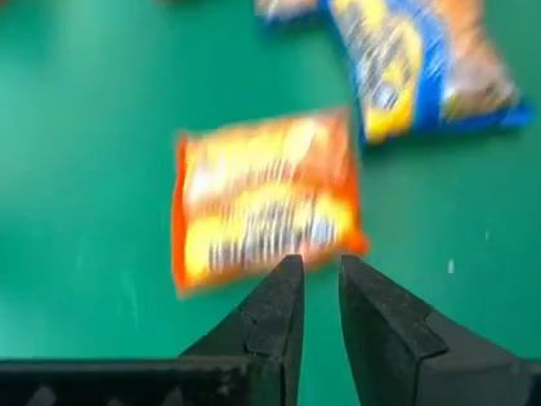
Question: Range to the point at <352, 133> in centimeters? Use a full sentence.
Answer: The point at <352, 133> has a depth from the camera of 32 centimetres.

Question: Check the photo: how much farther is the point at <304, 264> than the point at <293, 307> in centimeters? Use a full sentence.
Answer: The distance from the camera to the point at <304, 264> exceeds that to the point at <293, 307> by 19 centimetres.

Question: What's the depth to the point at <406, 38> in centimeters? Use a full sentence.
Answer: The distance between the lens and the point at <406, 38> is 30 centimetres.

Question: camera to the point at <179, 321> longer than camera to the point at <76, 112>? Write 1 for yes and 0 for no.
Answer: 0

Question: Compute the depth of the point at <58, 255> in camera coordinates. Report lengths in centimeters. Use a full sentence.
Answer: Along the camera's viewing axis, the point at <58, 255> is 33 centimetres out.

